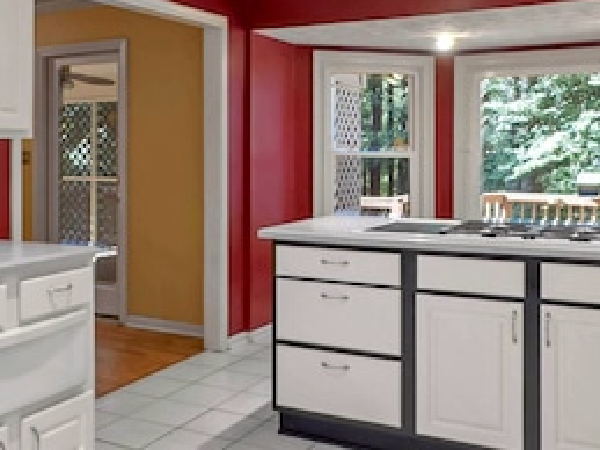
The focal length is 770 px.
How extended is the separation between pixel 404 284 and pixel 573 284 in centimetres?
64

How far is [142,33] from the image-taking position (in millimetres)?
5214

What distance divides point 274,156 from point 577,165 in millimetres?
2137

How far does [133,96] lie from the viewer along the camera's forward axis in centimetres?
531

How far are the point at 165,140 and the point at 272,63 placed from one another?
35.7 inches

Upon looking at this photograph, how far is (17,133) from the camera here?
112 inches

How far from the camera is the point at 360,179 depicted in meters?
5.80

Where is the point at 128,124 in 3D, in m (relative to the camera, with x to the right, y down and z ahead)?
(-1.24, -0.73, 5.36)

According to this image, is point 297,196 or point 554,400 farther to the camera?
point 297,196

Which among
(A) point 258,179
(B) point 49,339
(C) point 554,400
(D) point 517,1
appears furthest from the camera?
(A) point 258,179

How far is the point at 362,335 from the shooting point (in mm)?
3429

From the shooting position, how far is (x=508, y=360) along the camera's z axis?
320cm

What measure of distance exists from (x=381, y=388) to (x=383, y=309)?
33cm

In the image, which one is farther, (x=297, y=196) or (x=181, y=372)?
(x=297, y=196)

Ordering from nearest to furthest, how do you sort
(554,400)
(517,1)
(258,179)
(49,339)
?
(49,339) < (554,400) < (517,1) < (258,179)

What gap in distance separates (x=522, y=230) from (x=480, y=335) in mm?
551

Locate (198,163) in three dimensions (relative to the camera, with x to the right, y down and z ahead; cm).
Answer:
(-70, -42, 510)

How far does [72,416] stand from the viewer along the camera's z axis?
110 inches

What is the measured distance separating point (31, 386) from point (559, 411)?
1973 mm

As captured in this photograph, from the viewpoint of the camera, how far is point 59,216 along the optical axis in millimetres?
5876

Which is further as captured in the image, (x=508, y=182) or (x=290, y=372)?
(x=508, y=182)

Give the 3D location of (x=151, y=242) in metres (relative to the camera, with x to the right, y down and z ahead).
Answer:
(-1.06, 0.12, 5.37)

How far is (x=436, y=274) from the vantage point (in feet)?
10.8
